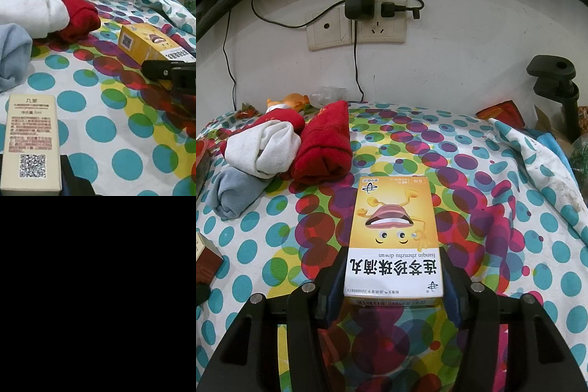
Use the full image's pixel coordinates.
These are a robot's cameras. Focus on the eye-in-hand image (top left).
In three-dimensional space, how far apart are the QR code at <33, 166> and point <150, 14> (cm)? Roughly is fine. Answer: The straight-line distance between the QR code at <33, 166> and point <150, 14> is 37 cm.
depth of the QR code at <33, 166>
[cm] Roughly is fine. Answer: From the lens, the QR code at <33, 166> is about 9 cm away.
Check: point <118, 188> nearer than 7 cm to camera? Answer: No.
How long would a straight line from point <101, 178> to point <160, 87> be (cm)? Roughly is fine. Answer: A string stretched from point <101, 178> to point <160, 87> would measure 13 cm.
